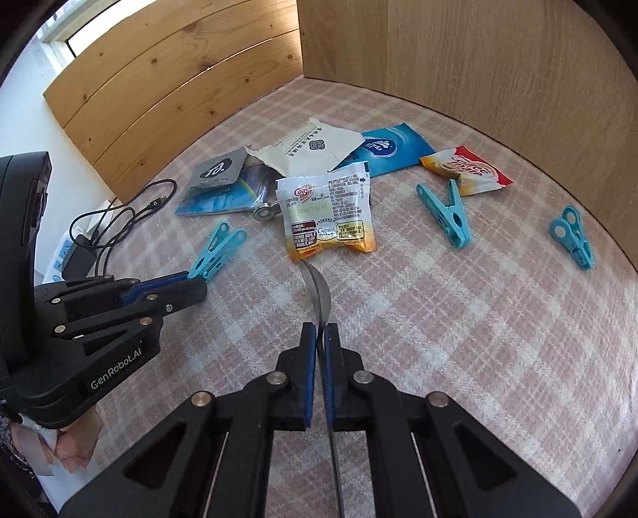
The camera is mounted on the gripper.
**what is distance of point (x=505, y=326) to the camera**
11.2 centimetres

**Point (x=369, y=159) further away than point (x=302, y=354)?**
yes

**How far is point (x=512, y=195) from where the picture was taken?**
14.7 centimetres

